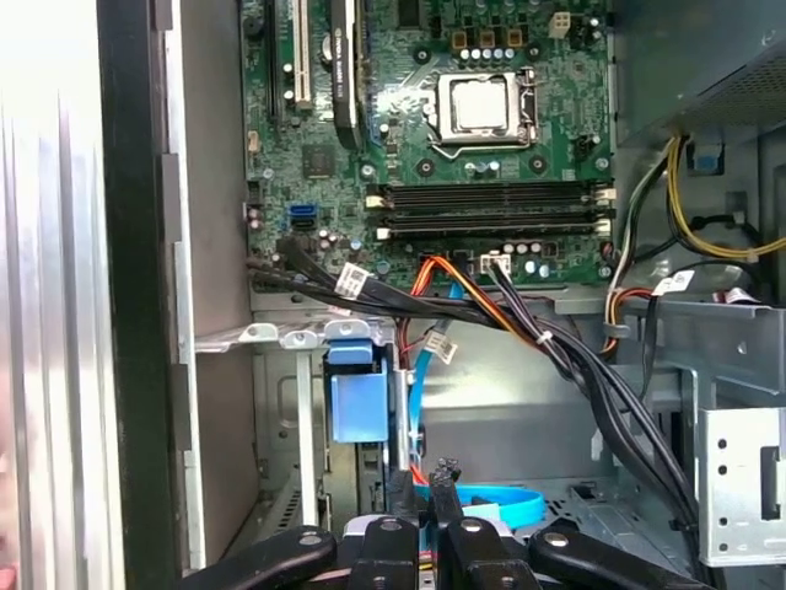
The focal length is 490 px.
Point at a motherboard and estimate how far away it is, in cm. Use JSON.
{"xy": [419, 128], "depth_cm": 32.5}
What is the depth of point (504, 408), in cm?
34.9
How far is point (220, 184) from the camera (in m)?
0.274
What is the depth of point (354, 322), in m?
0.187
